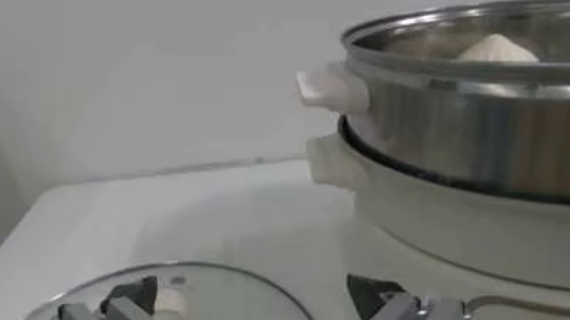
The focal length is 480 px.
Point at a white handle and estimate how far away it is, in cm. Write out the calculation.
Location: (332, 89)
Endpoints: (298, 88), (366, 88)
Size in pixels = 366 − 298 = 68 px
Real size ≈ 4.9 cm
Distance from the camera = focal length × real size ÷ size in pixels = 480 × 4.9 ÷ 68 = 34.6 cm
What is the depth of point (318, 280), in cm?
45.1
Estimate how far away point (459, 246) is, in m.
0.293
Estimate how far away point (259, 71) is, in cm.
67.8
